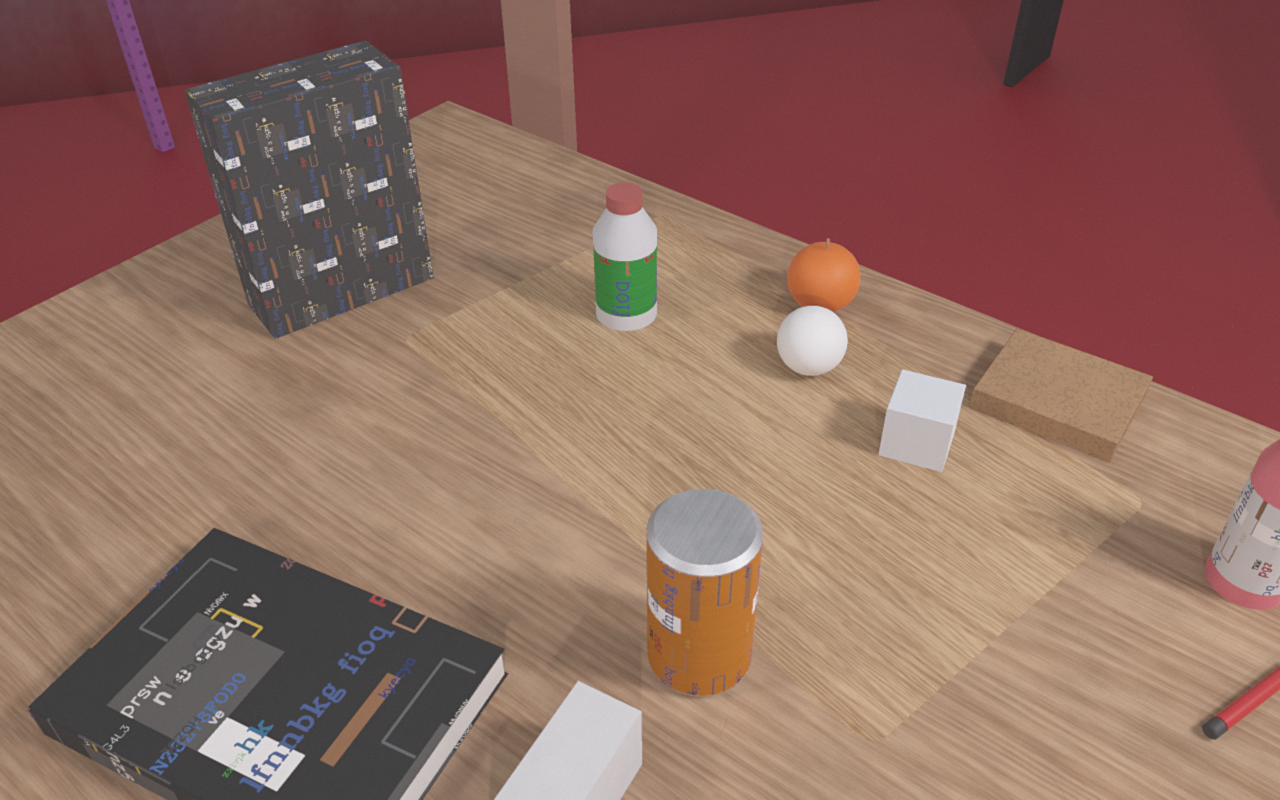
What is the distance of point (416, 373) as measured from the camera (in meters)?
0.924

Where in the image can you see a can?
(702, 590)

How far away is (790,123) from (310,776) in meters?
2.869

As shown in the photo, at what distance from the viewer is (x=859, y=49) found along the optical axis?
3.610 metres

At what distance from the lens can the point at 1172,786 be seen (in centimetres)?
63.8

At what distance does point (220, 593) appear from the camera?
716 millimetres

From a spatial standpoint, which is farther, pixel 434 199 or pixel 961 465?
pixel 434 199

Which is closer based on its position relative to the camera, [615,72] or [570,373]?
[570,373]

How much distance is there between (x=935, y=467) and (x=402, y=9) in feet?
10.180

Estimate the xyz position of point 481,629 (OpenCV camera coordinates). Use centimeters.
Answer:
(-10.3, 15.0, 72.6)

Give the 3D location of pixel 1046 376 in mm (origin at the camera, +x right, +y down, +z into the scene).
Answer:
(322, -19, 880)

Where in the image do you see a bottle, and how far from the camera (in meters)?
(625, 261), 0.917 meters

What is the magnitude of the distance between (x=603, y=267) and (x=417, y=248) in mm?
184

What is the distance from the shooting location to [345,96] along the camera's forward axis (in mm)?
877

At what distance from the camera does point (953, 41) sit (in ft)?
11.978

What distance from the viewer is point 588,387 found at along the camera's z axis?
2.978ft

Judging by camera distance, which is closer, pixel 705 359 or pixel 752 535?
pixel 752 535

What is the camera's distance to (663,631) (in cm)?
65.4

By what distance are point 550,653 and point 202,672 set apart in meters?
0.210
